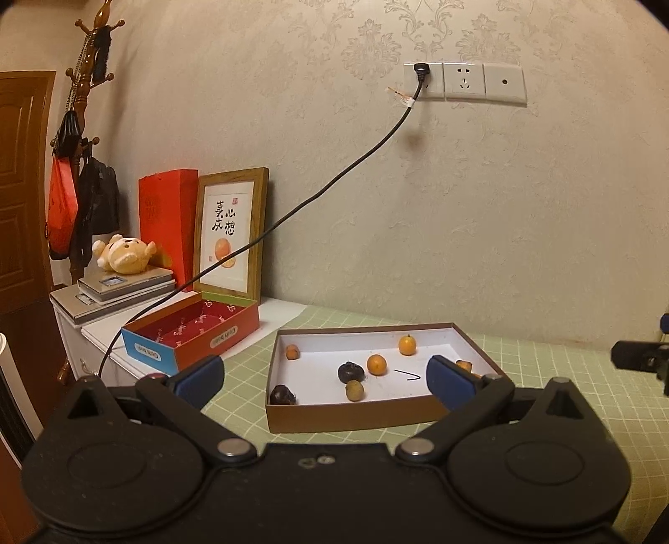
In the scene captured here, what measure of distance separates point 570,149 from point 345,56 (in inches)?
21.37

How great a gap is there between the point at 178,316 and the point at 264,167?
0.405m

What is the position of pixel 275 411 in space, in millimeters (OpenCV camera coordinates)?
(-62, 150, 343)

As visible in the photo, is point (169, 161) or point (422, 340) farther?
point (169, 161)

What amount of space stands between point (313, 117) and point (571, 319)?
2.457 feet

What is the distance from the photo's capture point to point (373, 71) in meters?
0.579

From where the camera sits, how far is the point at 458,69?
492 millimetres

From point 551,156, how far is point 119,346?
0.960 m

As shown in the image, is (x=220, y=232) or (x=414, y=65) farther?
(x=220, y=232)

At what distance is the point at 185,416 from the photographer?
0.070 meters

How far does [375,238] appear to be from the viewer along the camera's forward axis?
0.685 meters

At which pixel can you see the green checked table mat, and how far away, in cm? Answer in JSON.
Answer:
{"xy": [544, 356], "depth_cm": 49.3}

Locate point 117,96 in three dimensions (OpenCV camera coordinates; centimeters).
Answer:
(-101.8, -90.8, 104.2)

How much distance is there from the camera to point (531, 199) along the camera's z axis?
0.511 metres

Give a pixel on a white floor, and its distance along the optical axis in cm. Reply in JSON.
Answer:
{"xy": [320, 389], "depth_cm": 44.4}

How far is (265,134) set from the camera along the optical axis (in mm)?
742

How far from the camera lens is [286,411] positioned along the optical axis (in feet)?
1.126

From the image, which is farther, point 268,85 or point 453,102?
point 268,85

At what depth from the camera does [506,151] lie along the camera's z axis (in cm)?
51.0
